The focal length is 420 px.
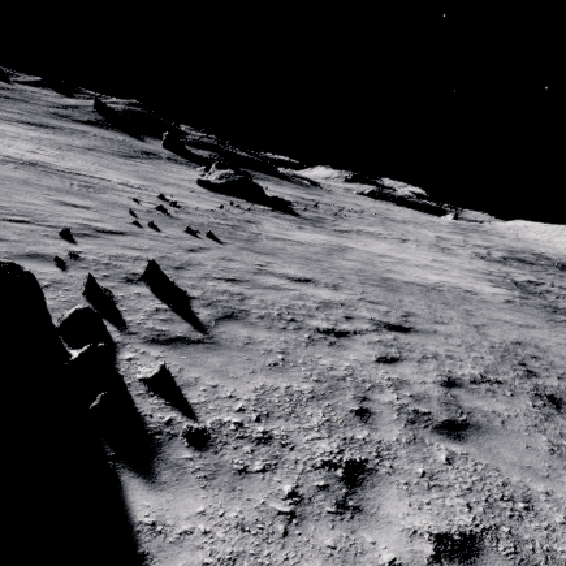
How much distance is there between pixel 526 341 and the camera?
12.1 metres

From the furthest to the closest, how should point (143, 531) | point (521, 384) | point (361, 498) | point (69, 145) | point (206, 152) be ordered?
point (206, 152), point (69, 145), point (521, 384), point (361, 498), point (143, 531)

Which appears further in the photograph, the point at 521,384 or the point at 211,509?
the point at 521,384

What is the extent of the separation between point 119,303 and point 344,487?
462cm

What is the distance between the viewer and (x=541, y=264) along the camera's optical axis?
39557 mm

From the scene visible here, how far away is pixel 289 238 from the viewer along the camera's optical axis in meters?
19.0

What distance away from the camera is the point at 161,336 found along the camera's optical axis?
6167mm

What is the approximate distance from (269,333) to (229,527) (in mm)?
4333

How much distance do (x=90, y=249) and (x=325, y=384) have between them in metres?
6.35

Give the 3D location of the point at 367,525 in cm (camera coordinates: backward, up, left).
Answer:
(-375, -213, -73)

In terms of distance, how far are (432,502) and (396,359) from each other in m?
3.80

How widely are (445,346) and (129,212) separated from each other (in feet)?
35.9

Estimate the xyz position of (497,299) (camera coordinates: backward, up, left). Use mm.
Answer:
(-17363, -675, -8555)

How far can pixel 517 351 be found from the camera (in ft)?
35.6

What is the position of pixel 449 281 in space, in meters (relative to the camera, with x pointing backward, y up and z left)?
(-18.74, 0.06, -7.21)

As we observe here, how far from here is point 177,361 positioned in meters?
5.60

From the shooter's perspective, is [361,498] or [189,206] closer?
[361,498]

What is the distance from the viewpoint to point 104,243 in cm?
1001

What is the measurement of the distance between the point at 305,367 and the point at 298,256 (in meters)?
8.94

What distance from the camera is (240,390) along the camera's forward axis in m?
5.32

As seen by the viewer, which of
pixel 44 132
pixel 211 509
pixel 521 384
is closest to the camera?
pixel 211 509

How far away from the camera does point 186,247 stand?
11949 mm

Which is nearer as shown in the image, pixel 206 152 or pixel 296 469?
pixel 296 469
